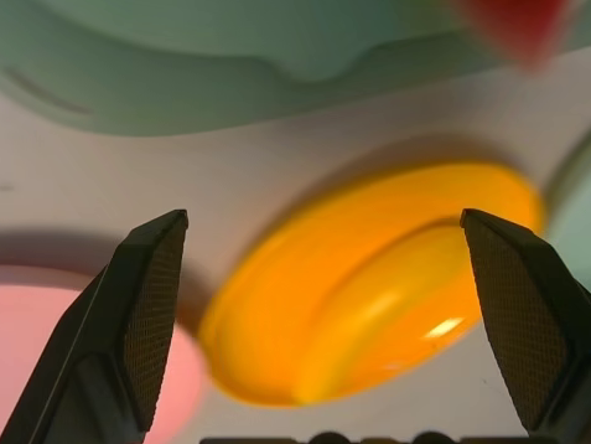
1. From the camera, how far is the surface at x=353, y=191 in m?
about 0.227 m
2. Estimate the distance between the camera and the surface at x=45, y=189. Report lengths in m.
about 0.176 m
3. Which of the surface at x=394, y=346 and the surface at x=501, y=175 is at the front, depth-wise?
the surface at x=501, y=175
